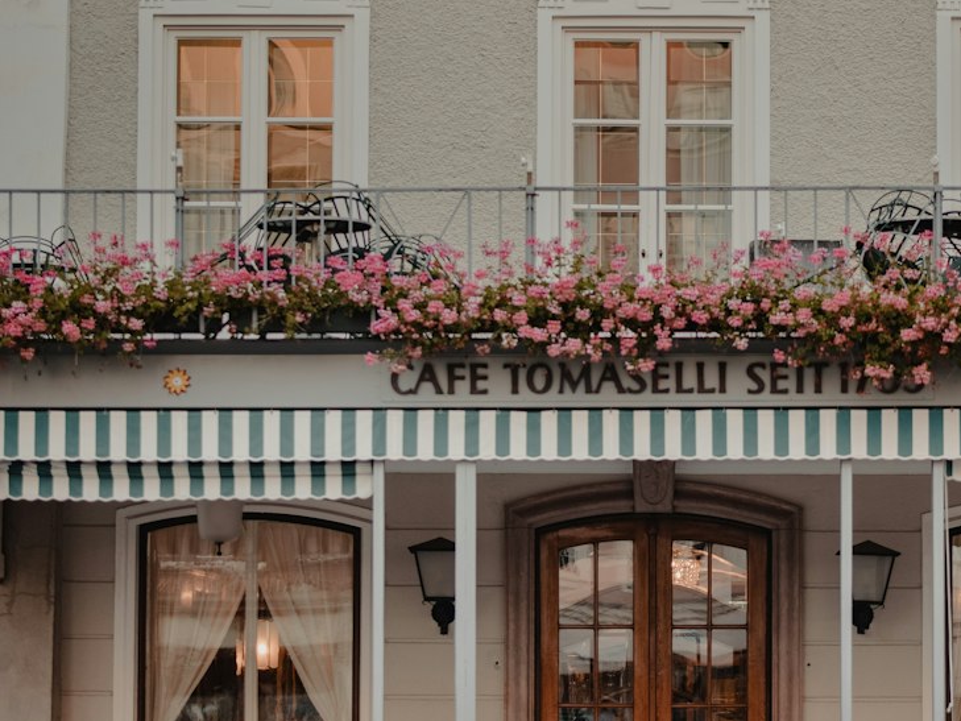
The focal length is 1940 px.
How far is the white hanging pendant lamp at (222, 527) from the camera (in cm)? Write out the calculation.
Edge pixels: (218, 499), (218, 555)
Physical span ~ 32.4 cm
Span in pixels = 555 - 499 = 56 px
Distance from the camera = focal length * physical span / span in pixels = 1940 * 32.4 / 56 = 1122.4 cm
